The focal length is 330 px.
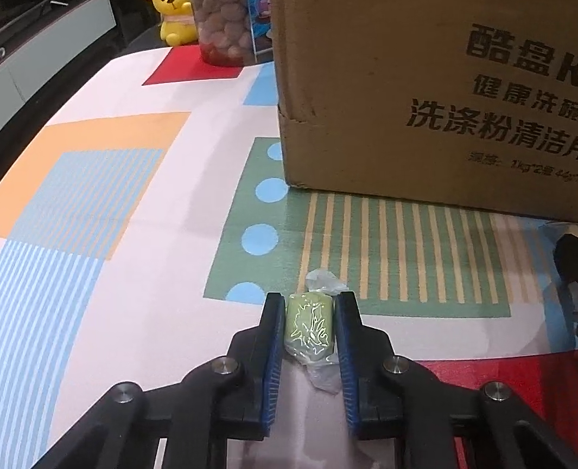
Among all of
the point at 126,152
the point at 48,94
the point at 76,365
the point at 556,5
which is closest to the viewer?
the point at 556,5

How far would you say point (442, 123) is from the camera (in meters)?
0.12

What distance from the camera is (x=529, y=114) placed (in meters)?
0.10

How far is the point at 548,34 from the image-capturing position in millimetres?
72

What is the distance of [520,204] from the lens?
0.14m

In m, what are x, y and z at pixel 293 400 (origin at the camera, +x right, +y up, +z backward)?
(0.001, -0.060, -0.110)

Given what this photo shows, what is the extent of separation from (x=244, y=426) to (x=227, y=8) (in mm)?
275

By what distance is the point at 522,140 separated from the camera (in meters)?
0.11

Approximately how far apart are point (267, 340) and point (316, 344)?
0.02 m

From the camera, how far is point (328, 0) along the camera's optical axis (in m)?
0.09

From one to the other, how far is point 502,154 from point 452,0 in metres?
0.07

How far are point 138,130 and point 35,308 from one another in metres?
0.14

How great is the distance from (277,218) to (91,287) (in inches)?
3.94

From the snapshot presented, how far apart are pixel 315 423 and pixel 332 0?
143 millimetres

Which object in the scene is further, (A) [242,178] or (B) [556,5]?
(A) [242,178]

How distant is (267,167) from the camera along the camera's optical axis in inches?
7.15

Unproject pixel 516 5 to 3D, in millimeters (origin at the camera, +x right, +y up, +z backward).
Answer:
(72, 73, -69)

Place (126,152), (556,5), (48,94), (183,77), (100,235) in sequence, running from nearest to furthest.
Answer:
(556,5) < (100,235) < (126,152) < (183,77) < (48,94)

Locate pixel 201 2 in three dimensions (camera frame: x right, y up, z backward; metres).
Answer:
(-0.077, 0.192, -0.224)

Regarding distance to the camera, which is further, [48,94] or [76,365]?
[48,94]

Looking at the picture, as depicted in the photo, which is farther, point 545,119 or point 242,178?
point 242,178

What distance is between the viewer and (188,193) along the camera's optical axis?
0.576 feet

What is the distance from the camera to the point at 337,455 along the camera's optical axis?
0.10m
